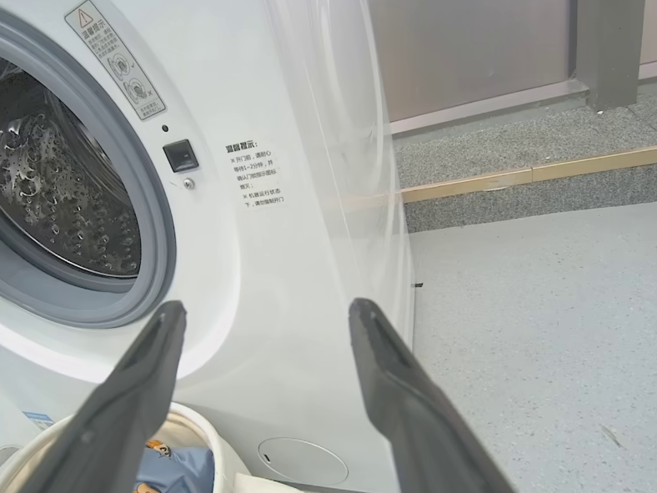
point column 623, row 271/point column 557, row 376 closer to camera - point column 557, row 376
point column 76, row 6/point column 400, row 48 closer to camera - point column 76, row 6
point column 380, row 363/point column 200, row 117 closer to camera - point column 380, row 363
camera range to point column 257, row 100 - 10.0 inches
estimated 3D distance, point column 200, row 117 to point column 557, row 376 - 25.0 inches
